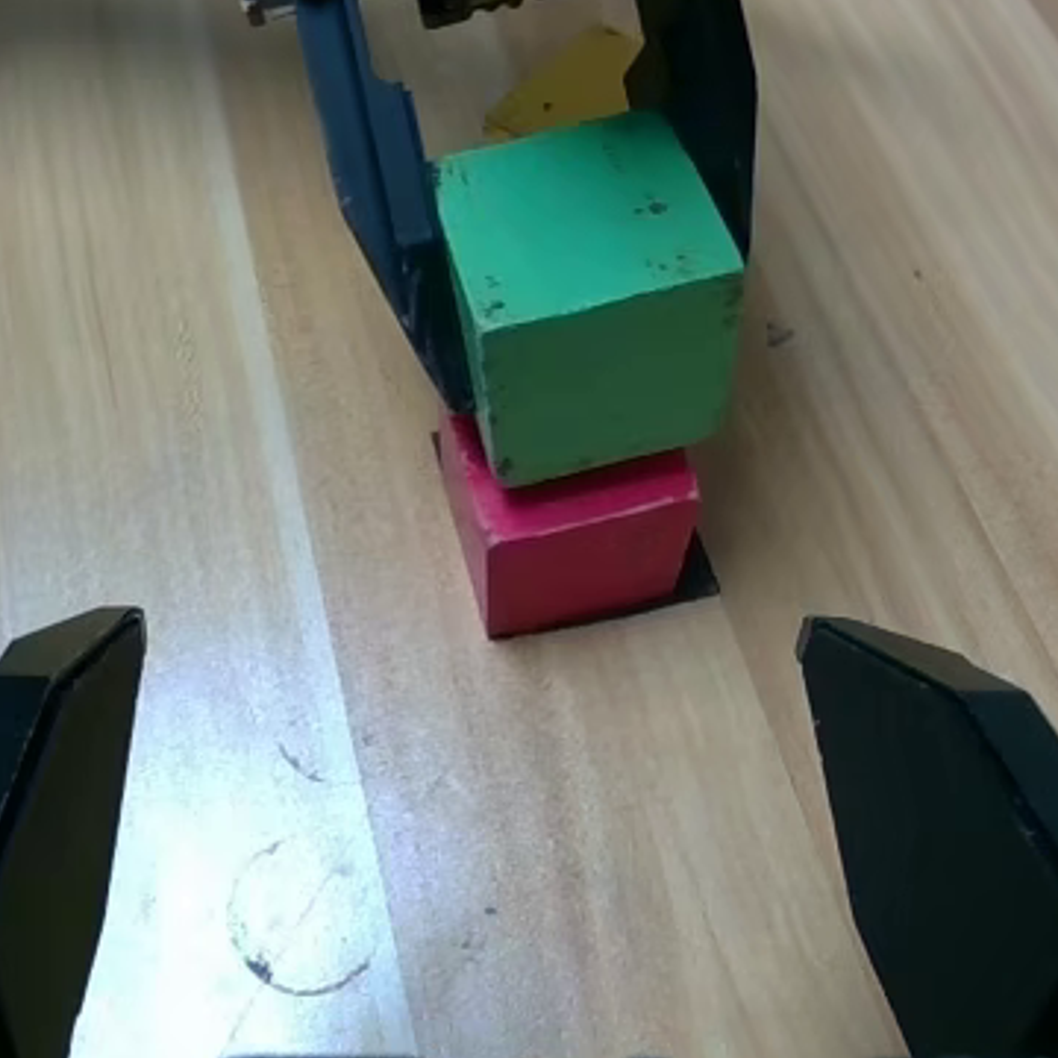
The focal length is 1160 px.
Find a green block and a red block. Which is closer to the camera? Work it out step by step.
Green block: pixel (598, 265), depth ≈ 17.9 cm
Red block: pixel (583, 545), depth ≈ 21.3 cm
Depths: 17.9 < 21.3
Closer: green block
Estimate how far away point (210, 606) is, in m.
0.25
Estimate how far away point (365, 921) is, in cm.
21.6
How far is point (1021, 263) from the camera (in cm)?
26.4
